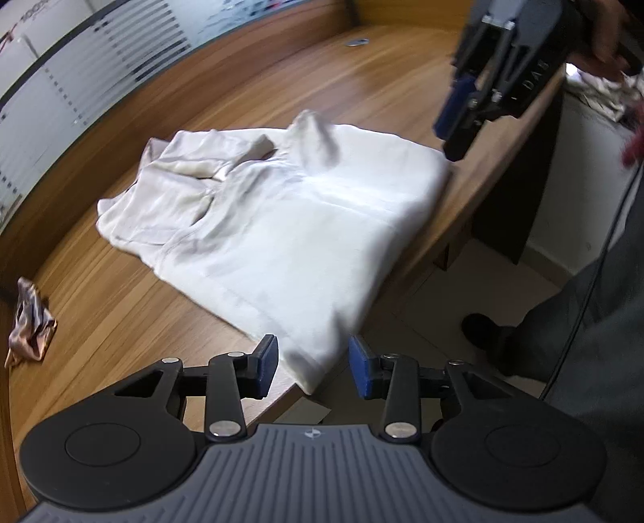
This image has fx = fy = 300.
**quick q: the spot at (486, 431) farther from cam than the spot at (409, 198)?**
No.

**how much deeper in the frame is the spot at (254, 96) than the brown wood-grain counter at (100, 322)
Report lengths in centimetres. Digits only.**
19.7

**Please report the distance between the lens and the dark shoe at (483, 334). Report lengths in centimetres. Digits only.**
76.0

**What's the straight distance from the dark shoe at (483, 334) over to the brown wood-grain counter at (100, 322) (centimetres)? Digits only.**
88.2

**Hey, which is nearer the camera, the spot at (243, 342) or the spot at (485, 267)?**
spot at (243, 342)

**Of the two, the spot at (104, 430) and the spot at (225, 327), which is closest to the camera?**
spot at (104, 430)

**Based on this photo, what's the distance between the spot at (243, 342) and the spot at (225, 327) (centimetres)? Digits only.**
2.4

